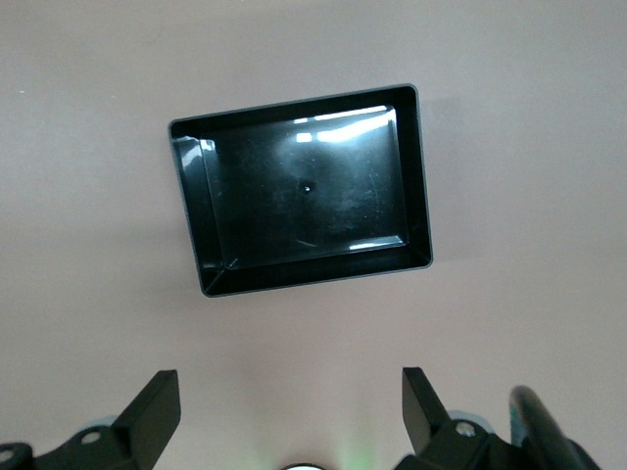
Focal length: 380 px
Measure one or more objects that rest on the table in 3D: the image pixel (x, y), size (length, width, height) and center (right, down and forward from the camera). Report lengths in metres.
1. black plastic tray: [320, 189], [0.330, 0.249, 0.074], [-0.012, -0.062, 0.559] m

